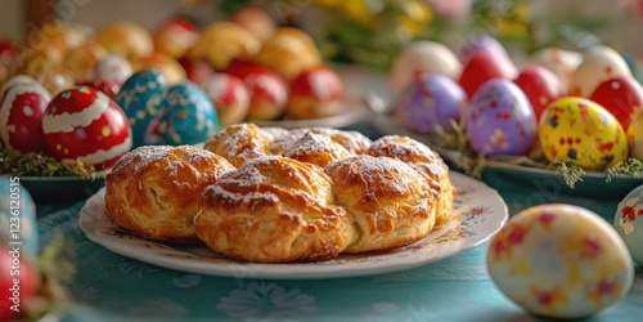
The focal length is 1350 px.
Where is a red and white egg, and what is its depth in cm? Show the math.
Location: (86, 128)
Opposite edges: (46, 108), (129, 150)
Span in pixels = sqrt((129 - 46)**2 + (150 - 108)**2) = 93 px
True span ~ 5.9 cm
Depth = focal length * true span / span in pixels = 1350 * 5.9 / 93 = 85.6 cm
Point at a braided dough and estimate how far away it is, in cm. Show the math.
Location: (283, 193)
Opposite edges: (106, 196), (453, 193)
Span in pixels = sqrt((453 - 106)**2 + (196 - 193)**2) = 347 px
True span ~ 19.4 cm
Depth = focal length * true span / span in pixels = 1350 * 19.4 / 347 = 75.5 cm
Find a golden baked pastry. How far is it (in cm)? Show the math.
Location: (274, 213)
Opposite edges: (201, 209), (350, 218)
Span in pixels = sqrt((350 - 201)**2 + (218 - 209)**2) = 149 px
True span ~ 8.0 cm
Depth = focal length * true span / span in pixels = 1350 * 8.0 / 149 = 72.5 cm
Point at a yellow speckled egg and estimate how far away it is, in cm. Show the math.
Location: (581, 134)
Opposite edges: (540, 117), (626, 151)
Span in pixels = sqrt((626 - 540)**2 + (151 - 117)**2) = 92 px
True span ~ 6.1 cm
Depth = focal length * true span / span in pixels = 1350 * 6.1 / 92 = 89.5 cm
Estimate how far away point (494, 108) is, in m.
0.942
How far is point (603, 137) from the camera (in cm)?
89.0
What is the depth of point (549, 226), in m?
0.675
